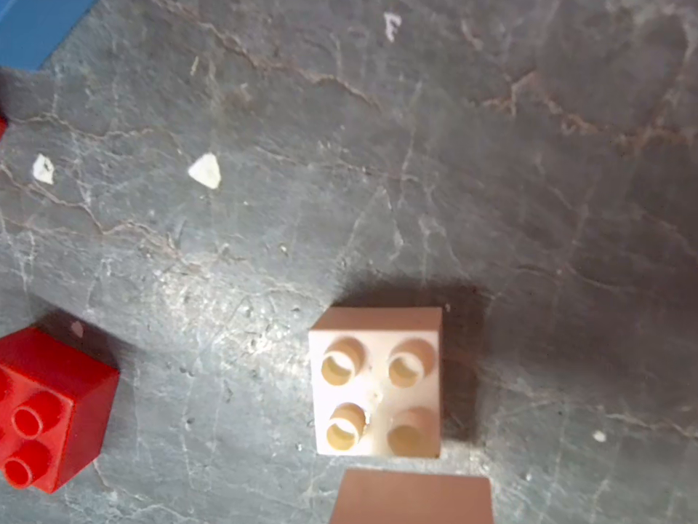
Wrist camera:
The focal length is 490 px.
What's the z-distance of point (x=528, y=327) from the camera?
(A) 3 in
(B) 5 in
B

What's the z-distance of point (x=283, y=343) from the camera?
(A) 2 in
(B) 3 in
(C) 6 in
C

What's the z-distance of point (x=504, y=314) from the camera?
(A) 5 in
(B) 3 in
A

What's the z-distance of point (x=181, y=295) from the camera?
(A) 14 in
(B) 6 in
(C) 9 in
B

